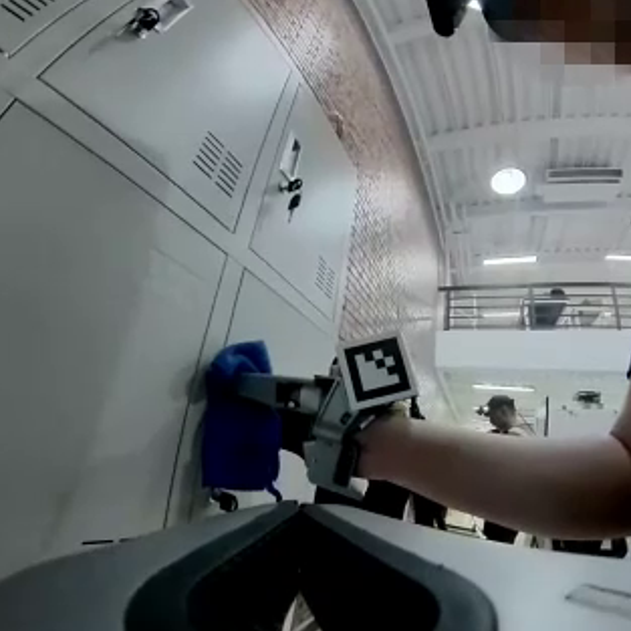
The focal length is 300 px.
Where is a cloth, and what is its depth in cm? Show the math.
Position in the image: (240, 418)
Endpoints: (240, 343), (240, 490)
Span in the image = 490 - 343 = 147 px
Physical span ≈ 16.3 cm
Depth = focal length × physical span / span in the image = 300 × 16.3 / 147 = 33.3 cm
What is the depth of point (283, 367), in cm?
44.2
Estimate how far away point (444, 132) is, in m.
3.546
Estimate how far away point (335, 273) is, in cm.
60.0
